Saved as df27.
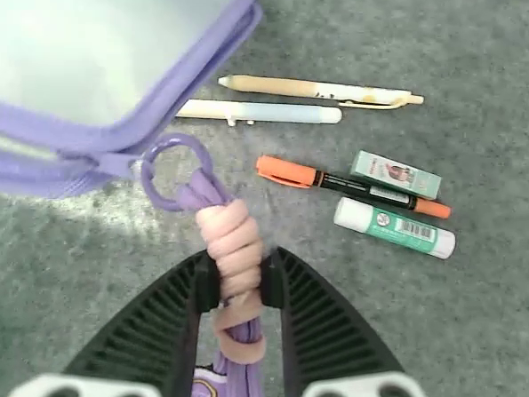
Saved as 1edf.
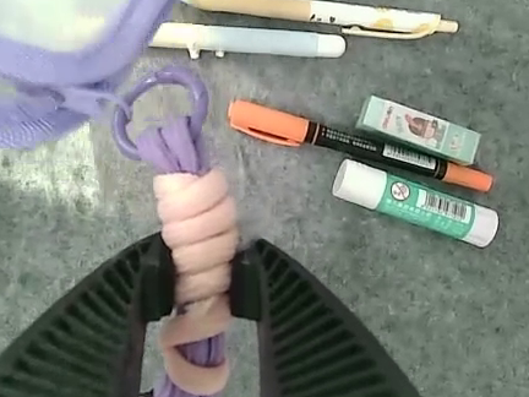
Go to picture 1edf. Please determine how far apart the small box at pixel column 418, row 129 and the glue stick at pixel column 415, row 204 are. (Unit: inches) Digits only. 1.4
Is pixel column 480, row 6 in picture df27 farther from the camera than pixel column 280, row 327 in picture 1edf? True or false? true
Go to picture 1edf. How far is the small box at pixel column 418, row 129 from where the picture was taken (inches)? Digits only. 10.7
